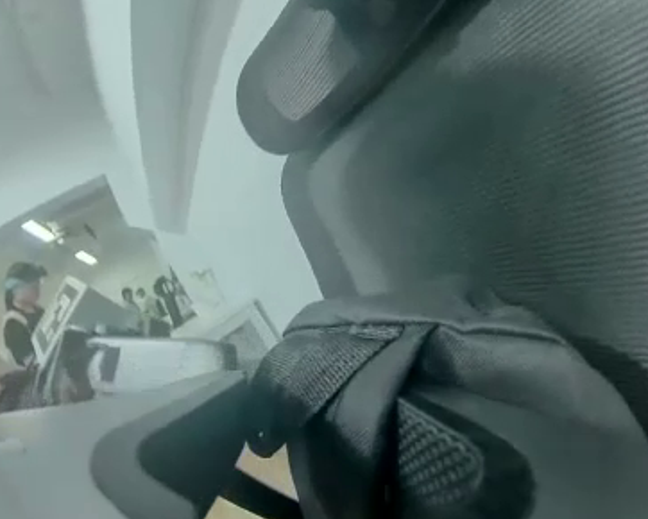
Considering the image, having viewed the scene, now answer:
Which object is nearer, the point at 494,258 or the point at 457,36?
the point at 457,36

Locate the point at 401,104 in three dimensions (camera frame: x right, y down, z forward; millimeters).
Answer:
(71, -139, 219)

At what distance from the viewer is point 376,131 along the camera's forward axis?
25.6 centimetres

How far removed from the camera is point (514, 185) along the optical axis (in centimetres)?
17.3

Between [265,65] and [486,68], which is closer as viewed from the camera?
[486,68]

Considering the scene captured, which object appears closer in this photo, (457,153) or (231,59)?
(457,153)

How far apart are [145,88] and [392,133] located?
2.571 ft

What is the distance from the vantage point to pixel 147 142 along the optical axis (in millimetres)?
855

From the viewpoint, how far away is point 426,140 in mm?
216

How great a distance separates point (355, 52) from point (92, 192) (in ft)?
8.738

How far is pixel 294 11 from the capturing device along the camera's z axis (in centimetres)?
24.4

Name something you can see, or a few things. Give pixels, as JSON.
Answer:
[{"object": "bag", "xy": [528, 360]}]

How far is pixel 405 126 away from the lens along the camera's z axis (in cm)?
22.7

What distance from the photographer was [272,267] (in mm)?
876

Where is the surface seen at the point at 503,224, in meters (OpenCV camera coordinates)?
(0.144, -0.027, 0.193)

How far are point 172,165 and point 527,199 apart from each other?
1360mm

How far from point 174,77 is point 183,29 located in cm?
17.6

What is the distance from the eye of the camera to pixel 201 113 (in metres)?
0.717
